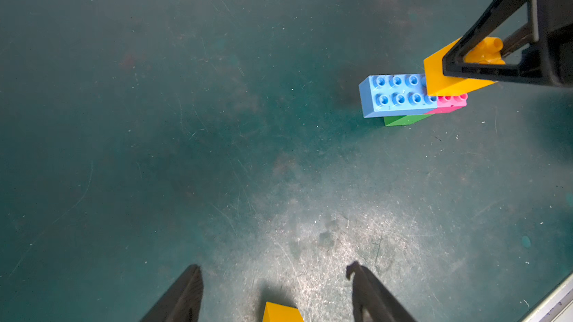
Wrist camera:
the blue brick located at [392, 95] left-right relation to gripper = right
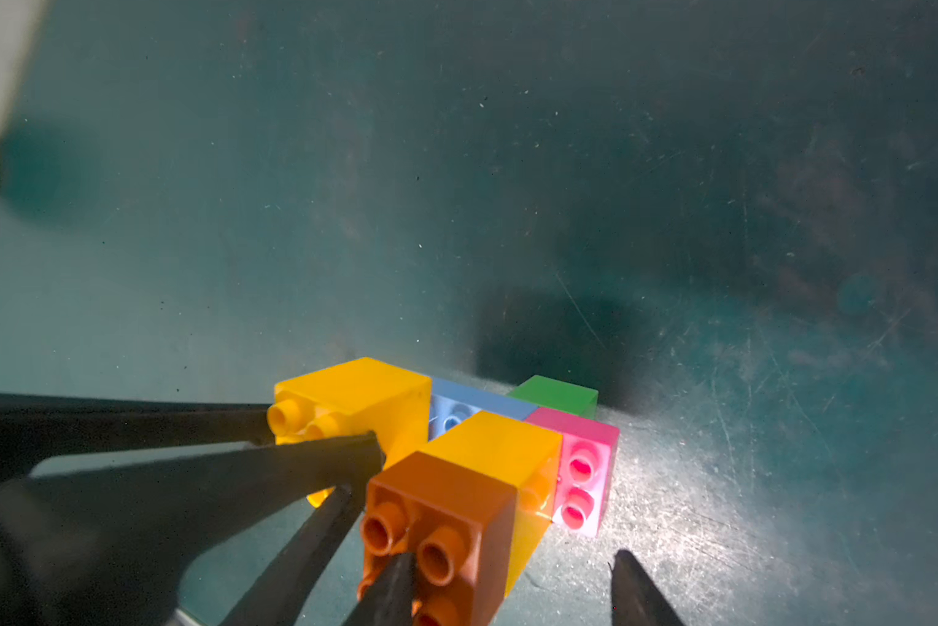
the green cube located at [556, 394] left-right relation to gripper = right
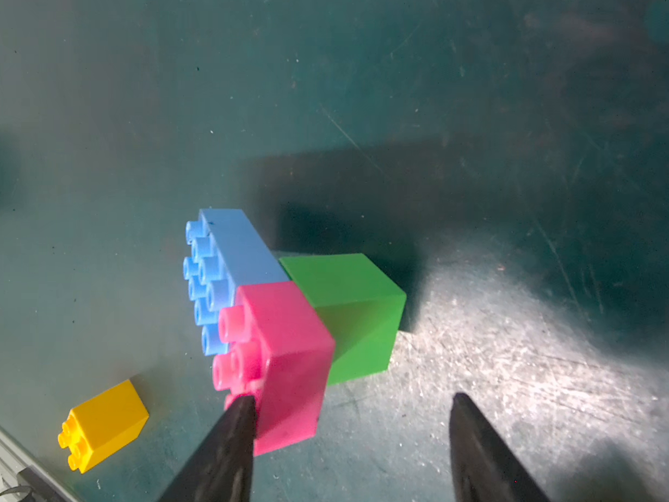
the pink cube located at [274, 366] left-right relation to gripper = left
